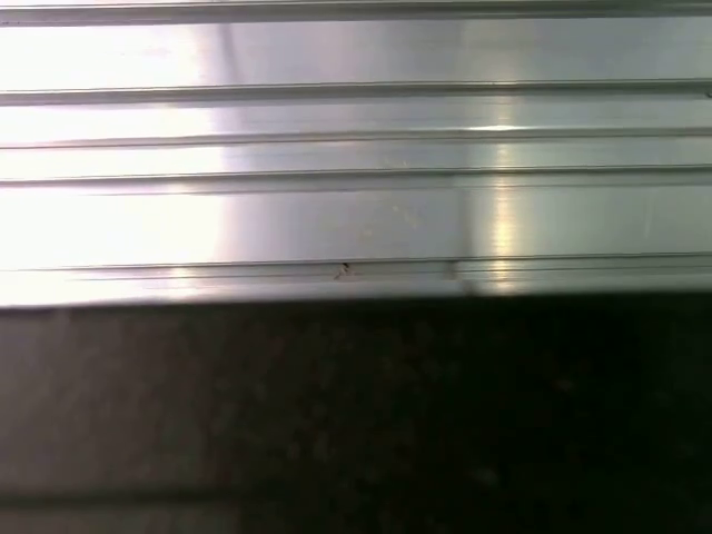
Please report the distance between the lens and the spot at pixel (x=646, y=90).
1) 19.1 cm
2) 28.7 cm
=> 1)
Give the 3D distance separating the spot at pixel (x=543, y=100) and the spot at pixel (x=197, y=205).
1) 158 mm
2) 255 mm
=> 1)
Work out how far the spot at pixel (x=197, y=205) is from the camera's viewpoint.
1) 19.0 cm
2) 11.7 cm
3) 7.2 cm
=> 1)
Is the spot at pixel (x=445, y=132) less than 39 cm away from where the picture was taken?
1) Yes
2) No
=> 1)
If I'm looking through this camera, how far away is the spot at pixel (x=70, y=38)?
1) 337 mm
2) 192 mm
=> 2)
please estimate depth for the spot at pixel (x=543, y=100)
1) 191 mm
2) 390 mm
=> 1)
